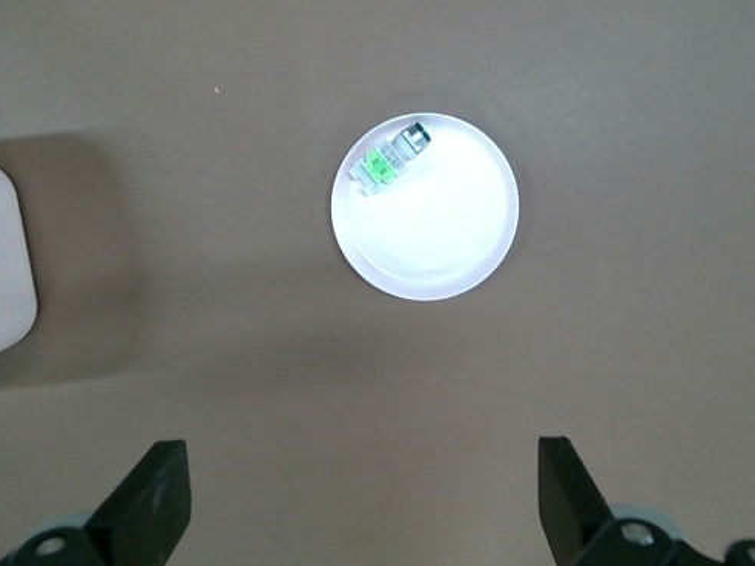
Query: alignment move for the plate at [427, 238]?
A. right 0.04 m; up 0.00 m
B. left 0.04 m; up 0.00 m
Result: A. right 0.04 m; up 0.00 m
Query: find the forward offset of the plate at [427, 238] from the fingertips along the tool axis
A. 0.76 m
B. 2.28 m
C. 1.32 m
D. 0.44 m
Result: D. 0.44 m
